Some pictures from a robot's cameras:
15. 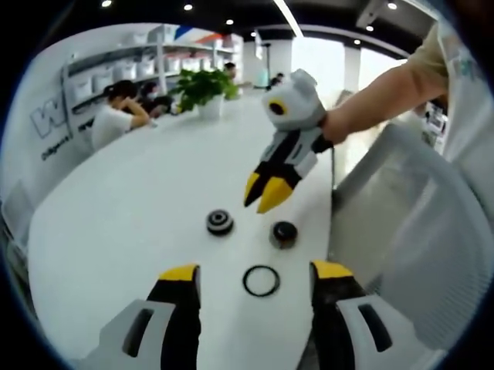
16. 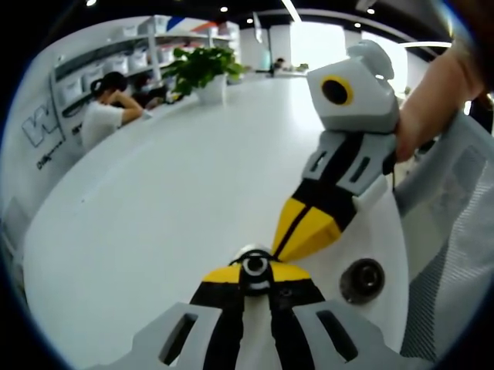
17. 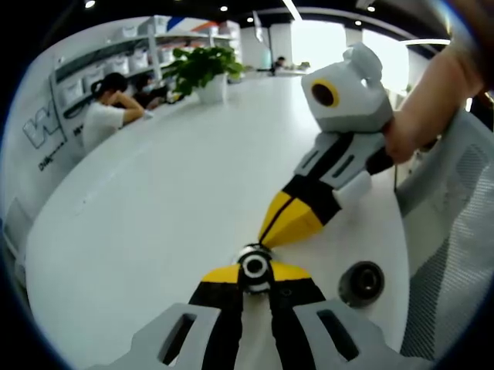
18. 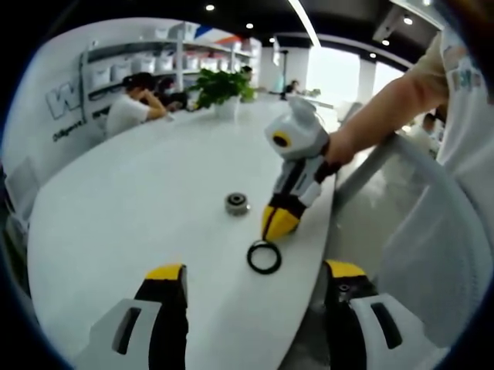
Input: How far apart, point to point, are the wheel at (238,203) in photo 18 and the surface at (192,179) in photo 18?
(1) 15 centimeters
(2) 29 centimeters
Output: 1
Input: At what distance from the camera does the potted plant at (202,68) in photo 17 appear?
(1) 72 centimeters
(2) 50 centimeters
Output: 2
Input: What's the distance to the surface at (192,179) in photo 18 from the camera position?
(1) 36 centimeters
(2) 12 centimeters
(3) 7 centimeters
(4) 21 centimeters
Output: 1
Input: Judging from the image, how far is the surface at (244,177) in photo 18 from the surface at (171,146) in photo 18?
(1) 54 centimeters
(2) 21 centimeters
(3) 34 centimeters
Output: 3
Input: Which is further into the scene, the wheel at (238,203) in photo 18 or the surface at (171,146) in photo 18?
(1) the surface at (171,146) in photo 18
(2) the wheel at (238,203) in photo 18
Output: 1
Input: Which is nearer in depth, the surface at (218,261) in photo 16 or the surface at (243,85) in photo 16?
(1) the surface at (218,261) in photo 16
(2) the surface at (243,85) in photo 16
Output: 1
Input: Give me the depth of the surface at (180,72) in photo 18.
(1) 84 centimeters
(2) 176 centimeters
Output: 2
